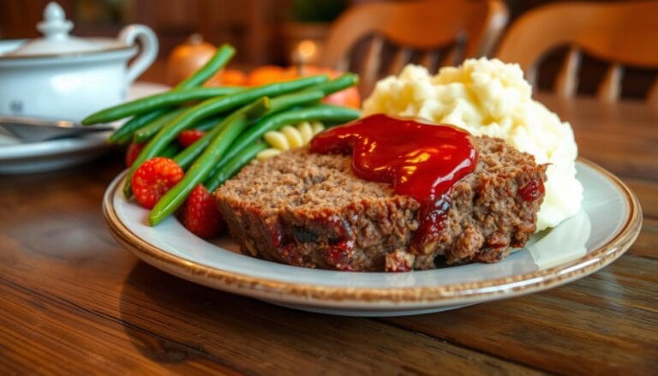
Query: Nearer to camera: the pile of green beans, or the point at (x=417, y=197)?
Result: Between the pile of green beans and the point at (x=417, y=197), the one closer to the camera is the point at (x=417, y=197).
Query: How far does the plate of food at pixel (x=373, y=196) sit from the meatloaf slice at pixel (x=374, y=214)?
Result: Between the meatloaf slice at pixel (x=374, y=214) and the plate of food at pixel (x=373, y=196), the distance is 1.3 centimeters.
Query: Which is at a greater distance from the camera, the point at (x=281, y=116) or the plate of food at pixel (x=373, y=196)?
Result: In terms of distance to the camera, between the point at (x=281, y=116) and the plate of food at pixel (x=373, y=196) the larger belongs to the point at (x=281, y=116).
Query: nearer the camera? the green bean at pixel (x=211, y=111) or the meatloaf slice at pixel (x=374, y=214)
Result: Of the green bean at pixel (x=211, y=111) and the meatloaf slice at pixel (x=374, y=214), the lower depth value goes to the meatloaf slice.
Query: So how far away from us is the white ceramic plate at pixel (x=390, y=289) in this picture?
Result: The distance between the lens and the white ceramic plate at pixel (x=390, y=289) is 36.3 centimeters.
